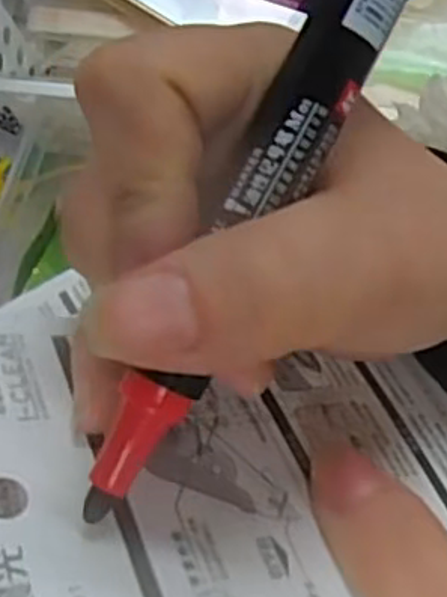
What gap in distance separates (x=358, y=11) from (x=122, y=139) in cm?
4.8

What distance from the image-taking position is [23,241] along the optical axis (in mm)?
419

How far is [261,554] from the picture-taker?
0.561 feet

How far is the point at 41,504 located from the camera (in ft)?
0.53

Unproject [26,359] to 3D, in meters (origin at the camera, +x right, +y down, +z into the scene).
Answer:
(-0.039, 0.012, 0.183)

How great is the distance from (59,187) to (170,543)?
280 millimetres

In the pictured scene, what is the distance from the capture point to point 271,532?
6.90 inches

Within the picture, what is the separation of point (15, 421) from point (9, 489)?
15mm

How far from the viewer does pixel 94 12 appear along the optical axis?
1.300ft

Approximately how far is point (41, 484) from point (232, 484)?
3.8 centimetres

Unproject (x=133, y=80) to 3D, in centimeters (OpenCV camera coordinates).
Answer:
(-1.5, -3.6, 14.2)

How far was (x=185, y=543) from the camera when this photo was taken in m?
0.17

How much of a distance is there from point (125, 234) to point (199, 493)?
0.05m

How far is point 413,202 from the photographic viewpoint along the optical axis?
0.565 feet

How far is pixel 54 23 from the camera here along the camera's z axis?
398mm

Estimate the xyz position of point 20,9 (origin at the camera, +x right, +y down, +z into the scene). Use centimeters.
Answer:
(-9.4, -13.3, 39.7)

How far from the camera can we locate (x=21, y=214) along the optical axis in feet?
1.38
